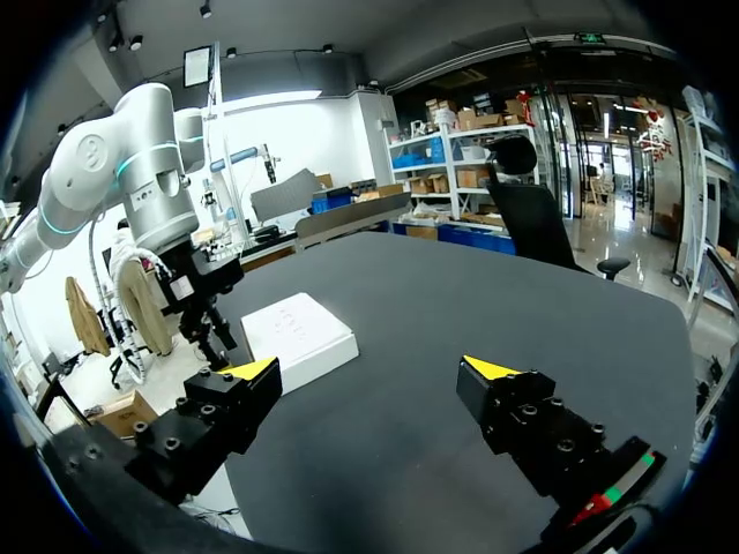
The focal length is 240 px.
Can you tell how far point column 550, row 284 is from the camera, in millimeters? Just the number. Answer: 386
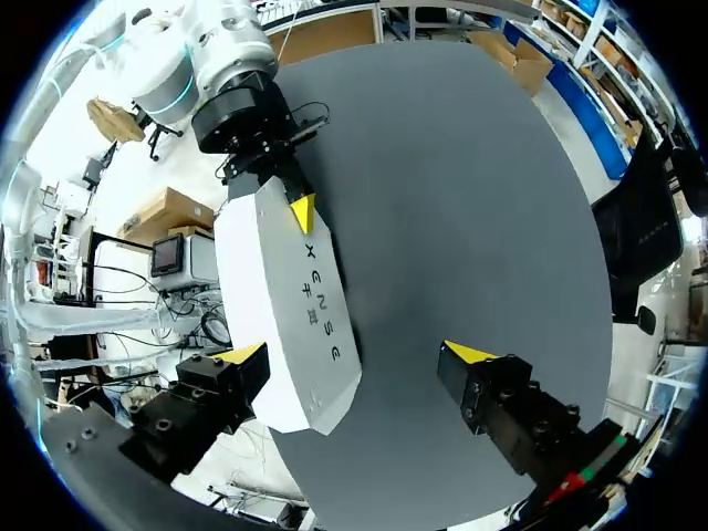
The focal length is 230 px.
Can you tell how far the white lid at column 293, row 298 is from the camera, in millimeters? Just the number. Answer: 182
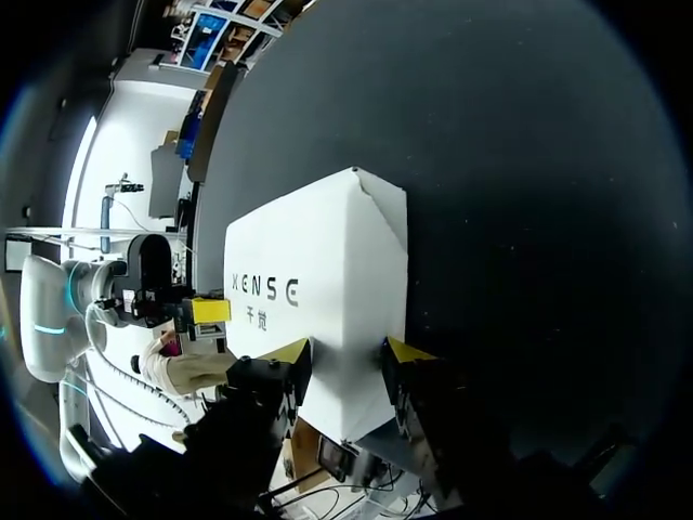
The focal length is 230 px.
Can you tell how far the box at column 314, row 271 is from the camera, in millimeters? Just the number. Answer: 110
